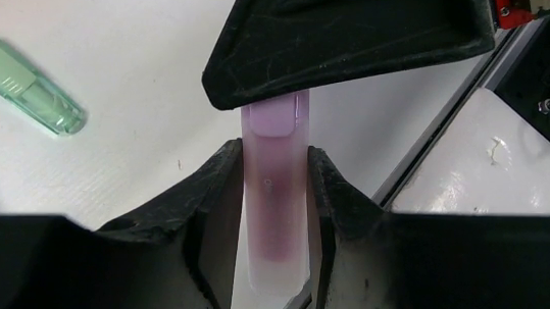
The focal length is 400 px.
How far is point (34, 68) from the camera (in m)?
0.254
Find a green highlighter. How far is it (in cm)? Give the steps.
Position in the image: (8, 73)
Opposite edges: (9, 100), (34, 66)
Apparent size = sqrt((34 - 9)^2 + (100 - 66)^2) = 42 px
Actual size ≈ 2.5 cm
Distance from the camera = focal length * actual size / apparent size = 400 * 2.5 / 42 = 23.8 cm
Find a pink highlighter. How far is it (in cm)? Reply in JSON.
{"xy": [276, 122], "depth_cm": 13.7}
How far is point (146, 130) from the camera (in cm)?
26.0
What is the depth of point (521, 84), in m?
0.320
